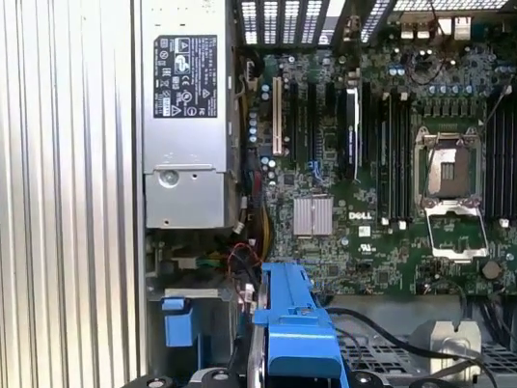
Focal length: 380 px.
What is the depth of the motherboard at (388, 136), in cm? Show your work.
True span ≈ 29.3 cm
Opposite edges: (388, 41), (388, 293)
Span in pixels = 293 - 41 = 252 px
Distance = focal length * true span / span in pixels = 380 * 29.3 / 252 = 44.2 cm
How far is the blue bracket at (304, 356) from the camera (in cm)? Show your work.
True span ≈ 1.9 cm
Opposite edges: (266, 360), (340, 354)
Span in pixels = sqrt((340 - 266)^2 + (360 - 354)^2) = 74 px
Distance = focal length * true span / span in pixels = 380 * 1.9 / 74 = 9.8 cm
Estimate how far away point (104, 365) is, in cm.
48.5
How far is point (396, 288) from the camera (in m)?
0.450
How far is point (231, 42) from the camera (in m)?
0.340
